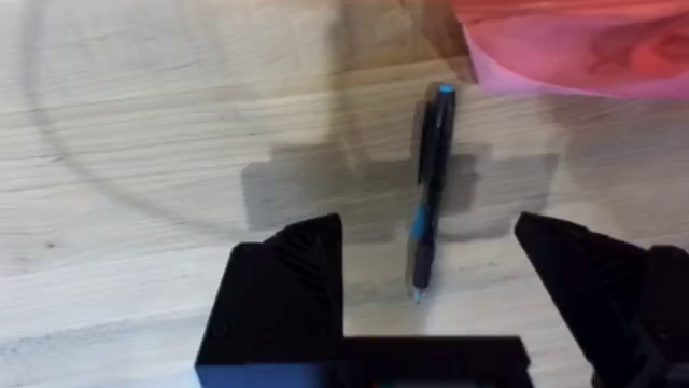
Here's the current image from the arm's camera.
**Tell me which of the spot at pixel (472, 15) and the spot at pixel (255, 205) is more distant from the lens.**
the spot at pixel (255, 205)

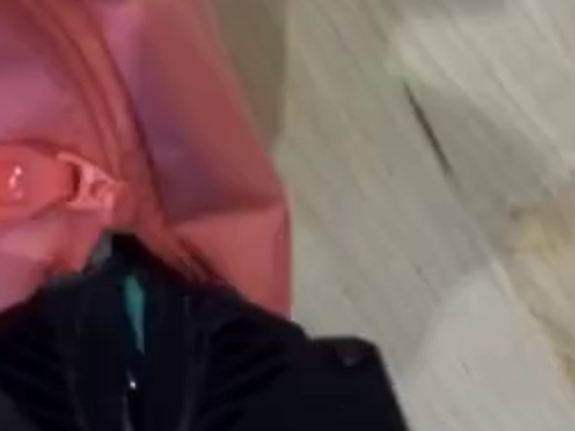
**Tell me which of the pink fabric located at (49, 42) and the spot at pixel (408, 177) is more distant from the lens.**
the spot at pixel (408, 177)

